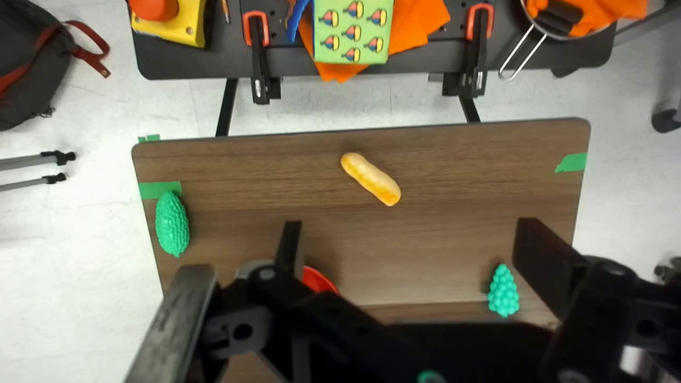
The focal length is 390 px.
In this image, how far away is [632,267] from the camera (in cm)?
136.7

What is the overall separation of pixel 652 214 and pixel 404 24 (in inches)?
51.05

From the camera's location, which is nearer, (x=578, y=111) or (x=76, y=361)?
(x=578, y=111)

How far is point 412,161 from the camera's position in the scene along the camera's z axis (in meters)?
0.538

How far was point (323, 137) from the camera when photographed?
529 mm

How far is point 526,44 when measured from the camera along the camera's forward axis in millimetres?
484

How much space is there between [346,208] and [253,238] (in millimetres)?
146

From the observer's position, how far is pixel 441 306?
2.040 ft

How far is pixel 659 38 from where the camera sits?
111.7 cm

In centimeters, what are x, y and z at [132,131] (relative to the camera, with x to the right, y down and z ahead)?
(-66.1, -19.2, 123.6)

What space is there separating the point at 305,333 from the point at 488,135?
493 mm

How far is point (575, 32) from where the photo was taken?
0.457 meters

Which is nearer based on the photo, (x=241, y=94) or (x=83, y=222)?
(x=241, y=94)

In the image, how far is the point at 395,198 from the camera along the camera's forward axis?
1.735ft

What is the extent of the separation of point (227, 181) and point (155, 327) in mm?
476

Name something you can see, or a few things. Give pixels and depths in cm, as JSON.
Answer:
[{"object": "bowl", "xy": [320, 280], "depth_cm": 55.1}]

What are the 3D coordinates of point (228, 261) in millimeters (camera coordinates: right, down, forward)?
(-172, 106, 596)

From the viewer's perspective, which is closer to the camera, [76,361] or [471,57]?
[471,57]
